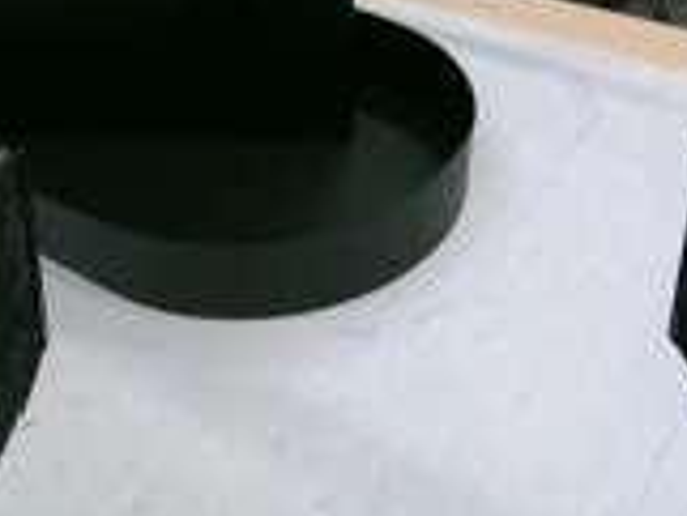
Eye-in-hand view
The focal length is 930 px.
(1) I need the depth offset of point column 573, row 181 relative to point column 211, row 253, please. [centimetres]
Solution: 7.0
(2) Is point column 322, row 462 in front of point column 10, row 44, as seen from the camera? Reply YES or NO.
Solution: YES
(3) Could you figure out which of point column 650, row 385 and point column 147, row 100 is farther away?
Solution: point column 147, row 100
